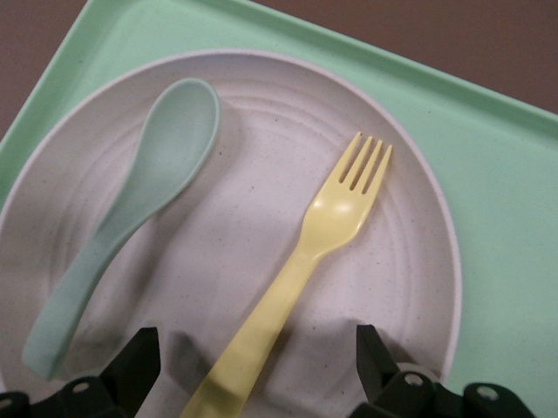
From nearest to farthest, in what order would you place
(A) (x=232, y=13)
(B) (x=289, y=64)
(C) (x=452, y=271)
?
(C) (x=452, y=271) < (B) (x=289, y=64) < (A) (x=232, y=13)

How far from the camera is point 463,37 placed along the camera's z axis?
179 mm

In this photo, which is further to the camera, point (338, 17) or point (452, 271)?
point (338, 17)

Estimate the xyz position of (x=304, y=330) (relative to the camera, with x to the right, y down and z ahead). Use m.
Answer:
(0.011, 0.055, 0.154)

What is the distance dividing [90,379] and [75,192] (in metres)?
0.095

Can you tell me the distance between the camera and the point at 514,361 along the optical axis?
0.146m

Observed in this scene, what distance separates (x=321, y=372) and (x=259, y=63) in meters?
0.144

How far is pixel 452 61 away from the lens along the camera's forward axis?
6.97 inches

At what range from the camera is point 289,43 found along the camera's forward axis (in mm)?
182

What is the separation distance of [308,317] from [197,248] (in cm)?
6.3

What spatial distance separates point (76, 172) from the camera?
0.545 ft

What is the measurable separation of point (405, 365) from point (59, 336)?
0.441 feet

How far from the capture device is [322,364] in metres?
0.150

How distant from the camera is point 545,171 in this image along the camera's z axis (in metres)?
0.158

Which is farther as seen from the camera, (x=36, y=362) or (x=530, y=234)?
(x=530, y=234)

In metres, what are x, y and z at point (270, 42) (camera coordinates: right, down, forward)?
(-0.006, -0.093, 0.184)

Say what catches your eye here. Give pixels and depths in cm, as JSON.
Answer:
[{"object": "fork", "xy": [327, 230], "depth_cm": 15.1}, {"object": "spoon", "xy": [131, 218], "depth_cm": 15.1}, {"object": "plate", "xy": [261, 165], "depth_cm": 17.2}]

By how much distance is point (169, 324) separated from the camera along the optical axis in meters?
0.163
